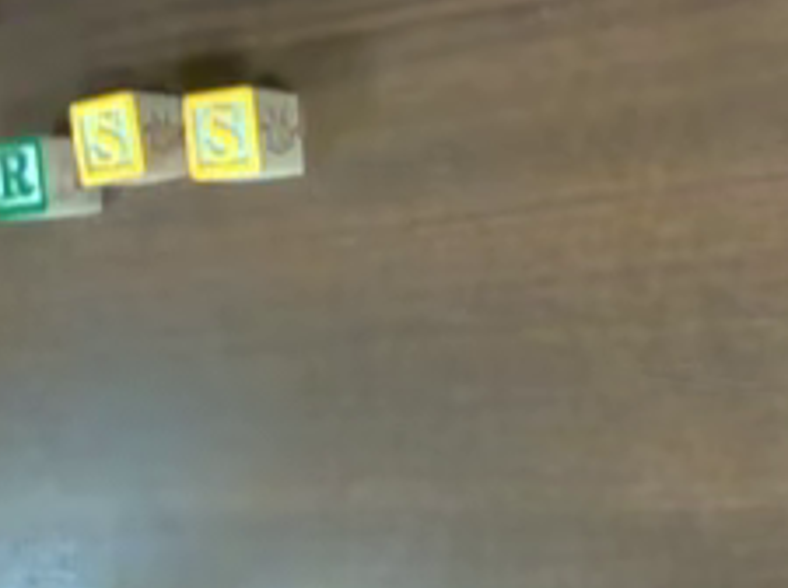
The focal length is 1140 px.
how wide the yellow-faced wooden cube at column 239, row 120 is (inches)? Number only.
1.6
